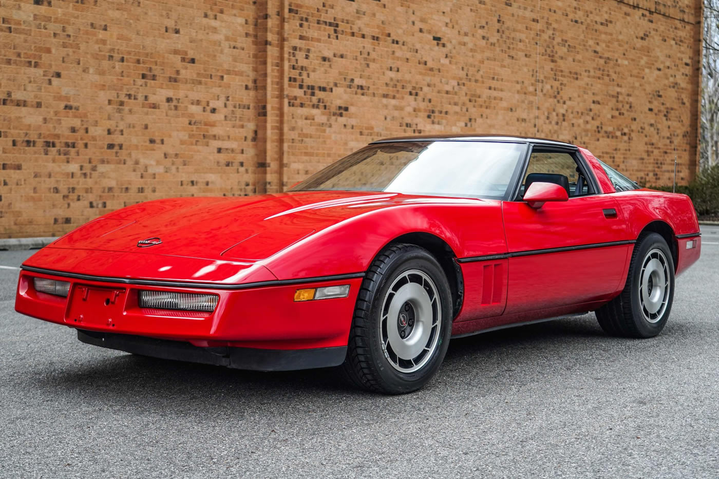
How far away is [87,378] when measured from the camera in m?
4.11

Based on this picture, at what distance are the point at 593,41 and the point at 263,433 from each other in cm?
1989

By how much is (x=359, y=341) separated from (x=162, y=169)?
9.97 m

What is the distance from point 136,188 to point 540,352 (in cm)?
913

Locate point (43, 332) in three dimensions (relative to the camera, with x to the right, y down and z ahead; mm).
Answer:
(-2098, 617, 5457)

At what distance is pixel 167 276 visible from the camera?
336cm

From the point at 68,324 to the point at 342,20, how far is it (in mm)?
12289

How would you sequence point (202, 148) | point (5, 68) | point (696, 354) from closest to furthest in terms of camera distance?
point (696, 354)
point (5, 68)
point (202, 148)

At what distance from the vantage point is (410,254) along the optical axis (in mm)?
3771

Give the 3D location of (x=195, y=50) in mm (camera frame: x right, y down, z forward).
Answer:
(-2632, -3049, 13227)

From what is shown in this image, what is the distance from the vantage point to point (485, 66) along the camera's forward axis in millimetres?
18031

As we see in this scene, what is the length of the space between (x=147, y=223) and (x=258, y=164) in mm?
10246

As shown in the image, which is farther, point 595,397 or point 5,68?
point 5,68

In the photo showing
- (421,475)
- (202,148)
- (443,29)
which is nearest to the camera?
(421,475)

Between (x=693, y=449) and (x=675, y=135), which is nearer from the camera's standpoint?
(x=693, y=449)

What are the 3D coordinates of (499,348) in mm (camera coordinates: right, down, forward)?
(854, 662, 5000)

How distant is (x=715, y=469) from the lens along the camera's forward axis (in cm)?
285

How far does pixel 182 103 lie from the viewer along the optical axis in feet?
42.9

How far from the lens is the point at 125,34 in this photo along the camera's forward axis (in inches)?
489

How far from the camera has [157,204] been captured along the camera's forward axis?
4.50 metres

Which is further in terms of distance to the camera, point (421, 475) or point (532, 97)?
point (532, 97)

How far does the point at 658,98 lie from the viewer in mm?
23625

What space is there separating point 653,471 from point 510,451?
1.63ft
